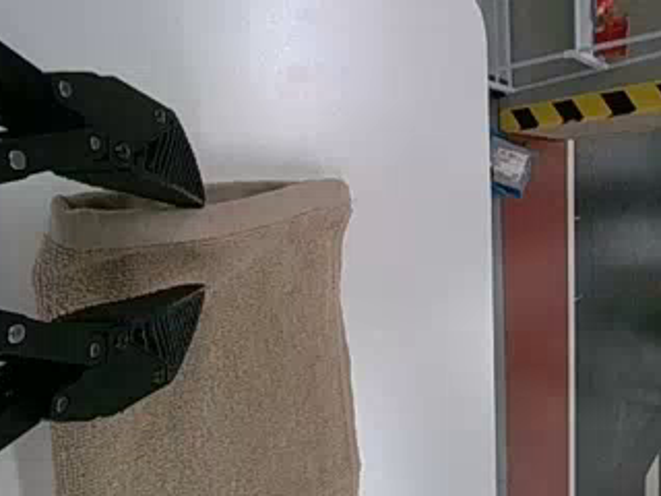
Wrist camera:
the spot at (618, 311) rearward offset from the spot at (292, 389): 315.8 cm
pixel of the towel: (271, 342)
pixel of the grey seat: grey seat not found
